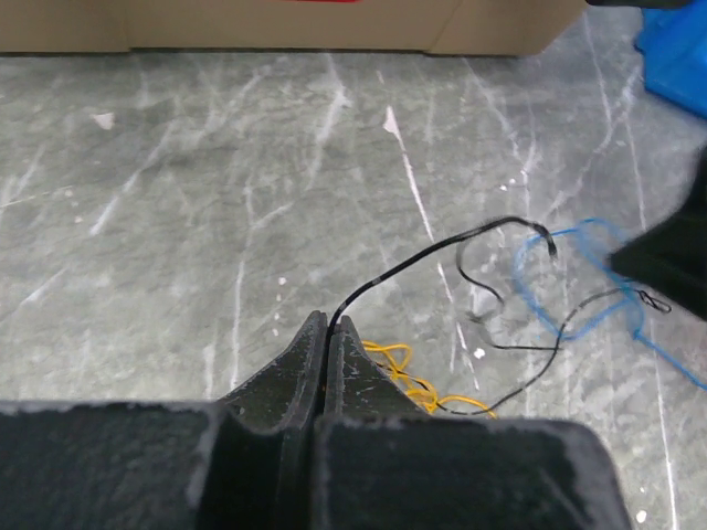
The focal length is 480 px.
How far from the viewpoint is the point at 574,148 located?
1.220ft

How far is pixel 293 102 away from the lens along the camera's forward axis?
1.017 ft

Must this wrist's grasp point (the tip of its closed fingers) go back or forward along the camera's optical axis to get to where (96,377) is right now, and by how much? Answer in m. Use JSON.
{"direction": "forward", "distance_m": 0.080}

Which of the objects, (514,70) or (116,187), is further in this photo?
(514,70)

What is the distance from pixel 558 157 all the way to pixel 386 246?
0.168 m

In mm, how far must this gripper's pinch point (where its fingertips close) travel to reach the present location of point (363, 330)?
129

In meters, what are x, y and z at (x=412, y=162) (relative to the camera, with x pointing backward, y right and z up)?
(-0.323, 0.040, 0.069)

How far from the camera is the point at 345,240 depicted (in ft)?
0.953

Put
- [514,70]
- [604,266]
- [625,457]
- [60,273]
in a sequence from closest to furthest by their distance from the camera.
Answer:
[60,273] < [625,457] < [604,266] < [514,70]

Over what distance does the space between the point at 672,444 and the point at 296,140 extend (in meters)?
0.318

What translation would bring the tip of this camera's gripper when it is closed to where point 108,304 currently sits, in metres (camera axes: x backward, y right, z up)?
(-0.092, -0.118, -0.002)

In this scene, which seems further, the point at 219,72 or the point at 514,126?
the point at 514,126

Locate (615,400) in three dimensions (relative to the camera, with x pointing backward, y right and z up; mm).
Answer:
(-312, 173, -89)

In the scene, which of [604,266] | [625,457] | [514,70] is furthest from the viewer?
[514,70]

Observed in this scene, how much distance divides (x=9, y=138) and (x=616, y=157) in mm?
418

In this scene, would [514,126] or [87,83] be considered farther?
[514,126]

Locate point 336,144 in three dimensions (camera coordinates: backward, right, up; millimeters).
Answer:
(-310, -11, 78)

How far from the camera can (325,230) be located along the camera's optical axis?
289mm

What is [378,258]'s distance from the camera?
293 mm

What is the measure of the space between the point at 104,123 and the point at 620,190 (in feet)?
1.203

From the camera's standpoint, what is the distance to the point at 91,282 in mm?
242

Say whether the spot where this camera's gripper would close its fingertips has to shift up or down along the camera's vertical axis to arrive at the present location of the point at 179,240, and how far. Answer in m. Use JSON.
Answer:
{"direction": "up", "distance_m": 0.032}

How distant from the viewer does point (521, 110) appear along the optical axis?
36.8 centimetres

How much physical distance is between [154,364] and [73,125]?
14.2 cm

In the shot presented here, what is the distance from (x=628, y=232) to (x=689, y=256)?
0.375ft

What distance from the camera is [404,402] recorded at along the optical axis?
81 mm

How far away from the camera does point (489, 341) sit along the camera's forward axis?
0.298m
